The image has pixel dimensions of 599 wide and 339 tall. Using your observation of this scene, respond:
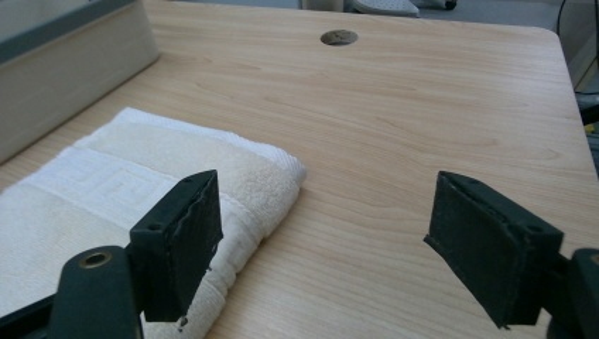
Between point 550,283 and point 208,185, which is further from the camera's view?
point 208,185

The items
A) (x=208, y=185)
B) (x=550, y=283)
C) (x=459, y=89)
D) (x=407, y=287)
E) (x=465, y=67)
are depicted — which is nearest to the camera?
(x=550, y=283)

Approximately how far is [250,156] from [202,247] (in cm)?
12.0

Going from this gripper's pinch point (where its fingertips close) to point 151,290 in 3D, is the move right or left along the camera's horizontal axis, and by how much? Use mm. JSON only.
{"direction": "left", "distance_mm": 41}

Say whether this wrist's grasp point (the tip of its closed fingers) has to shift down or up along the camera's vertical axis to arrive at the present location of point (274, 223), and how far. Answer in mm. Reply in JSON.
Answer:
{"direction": "down", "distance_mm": 25}

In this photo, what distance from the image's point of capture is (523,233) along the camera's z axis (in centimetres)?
6.4

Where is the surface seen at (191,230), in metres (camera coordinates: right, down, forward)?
(-0.026, 0.015, 0.076)

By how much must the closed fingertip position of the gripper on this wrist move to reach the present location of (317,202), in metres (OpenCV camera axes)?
(0.004, 0.015, 0.104)

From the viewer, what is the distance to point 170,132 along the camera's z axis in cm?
22.3

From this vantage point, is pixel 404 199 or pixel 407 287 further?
pixel 404 199

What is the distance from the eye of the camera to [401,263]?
0.180 metres

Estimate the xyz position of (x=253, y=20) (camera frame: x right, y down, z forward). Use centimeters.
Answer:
(-6.8, -22.9, 46.5)

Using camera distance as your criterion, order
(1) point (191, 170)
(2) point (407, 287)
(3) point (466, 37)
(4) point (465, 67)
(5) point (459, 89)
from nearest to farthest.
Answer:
(2) point (407, 287), (1) point (191, 170), (5) point (459, 89), (4) point (465, 67), (3) point (466, 37)

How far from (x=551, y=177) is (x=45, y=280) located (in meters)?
0.314

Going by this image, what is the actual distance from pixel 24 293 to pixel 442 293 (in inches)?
8.31

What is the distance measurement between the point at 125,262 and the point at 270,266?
0.430 ft

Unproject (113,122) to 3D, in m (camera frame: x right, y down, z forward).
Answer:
(-0.147, -0.038, 0.243)

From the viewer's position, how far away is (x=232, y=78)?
348 mm

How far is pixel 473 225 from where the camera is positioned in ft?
0.256

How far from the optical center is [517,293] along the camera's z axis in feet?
0.218

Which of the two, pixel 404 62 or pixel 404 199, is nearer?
pixel 404 199

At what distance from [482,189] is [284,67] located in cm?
30.7

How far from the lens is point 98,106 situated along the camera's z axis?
332mm

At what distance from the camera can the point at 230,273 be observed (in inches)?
6.58

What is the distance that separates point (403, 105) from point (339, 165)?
0.099 m

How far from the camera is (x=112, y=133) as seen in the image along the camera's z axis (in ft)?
0.766

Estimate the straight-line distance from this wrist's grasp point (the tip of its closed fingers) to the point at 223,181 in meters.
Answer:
0.088
